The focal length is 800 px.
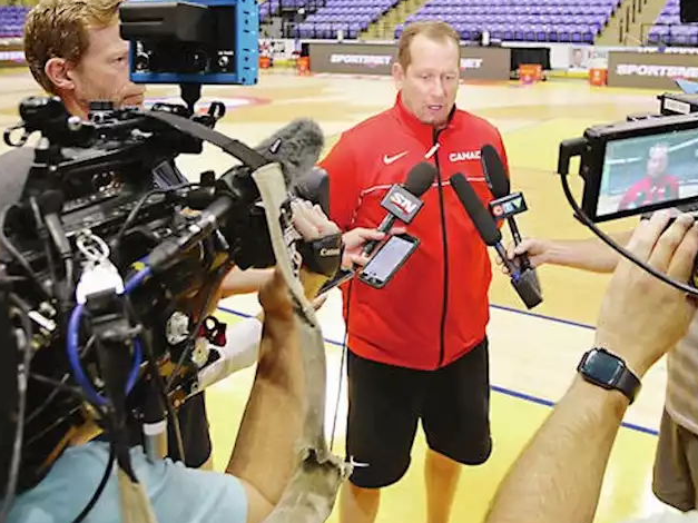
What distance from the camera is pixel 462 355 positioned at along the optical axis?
2327 mm

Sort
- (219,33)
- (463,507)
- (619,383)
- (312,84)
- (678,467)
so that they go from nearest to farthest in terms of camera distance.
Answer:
(619,383) → (219,33) → (678,467) → (463,507) → (312,84)

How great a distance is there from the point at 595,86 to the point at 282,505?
46.5ft

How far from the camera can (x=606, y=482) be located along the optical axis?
2872mm

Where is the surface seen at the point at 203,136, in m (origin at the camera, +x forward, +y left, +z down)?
(1.18, 0.20, -0.18)

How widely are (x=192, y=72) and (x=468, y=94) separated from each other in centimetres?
1183

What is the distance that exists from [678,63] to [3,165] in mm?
13056

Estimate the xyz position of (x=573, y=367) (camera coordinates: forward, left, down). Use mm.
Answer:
(3657, -1068, 506)

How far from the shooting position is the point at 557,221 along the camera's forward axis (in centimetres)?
565

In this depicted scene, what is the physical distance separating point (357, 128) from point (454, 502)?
4.66 ft

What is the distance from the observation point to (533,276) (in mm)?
2096

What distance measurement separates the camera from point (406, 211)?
201 centimetres

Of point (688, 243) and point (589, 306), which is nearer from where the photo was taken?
point (688, 243)

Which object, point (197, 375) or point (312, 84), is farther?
point (312, 84)

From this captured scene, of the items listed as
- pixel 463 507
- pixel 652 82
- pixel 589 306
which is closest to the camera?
pixel 463 507

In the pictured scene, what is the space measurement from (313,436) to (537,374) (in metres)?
2.70

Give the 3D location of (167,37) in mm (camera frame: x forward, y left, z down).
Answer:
(1533, 322, -408)

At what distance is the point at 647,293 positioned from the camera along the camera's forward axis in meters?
1.12

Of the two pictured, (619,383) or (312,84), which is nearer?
(619,383)

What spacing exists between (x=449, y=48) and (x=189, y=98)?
1.01 m

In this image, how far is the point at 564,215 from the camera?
19.1 ft

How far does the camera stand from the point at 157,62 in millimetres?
1589

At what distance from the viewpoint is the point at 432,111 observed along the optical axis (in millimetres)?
2300
